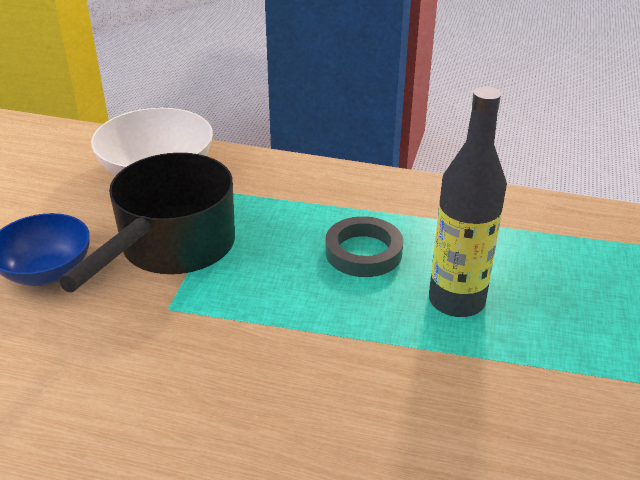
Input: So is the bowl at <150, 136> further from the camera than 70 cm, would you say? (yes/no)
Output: Yes
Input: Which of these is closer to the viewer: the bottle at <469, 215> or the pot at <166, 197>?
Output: The bottle
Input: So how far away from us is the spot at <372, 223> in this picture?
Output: 113.1 cm
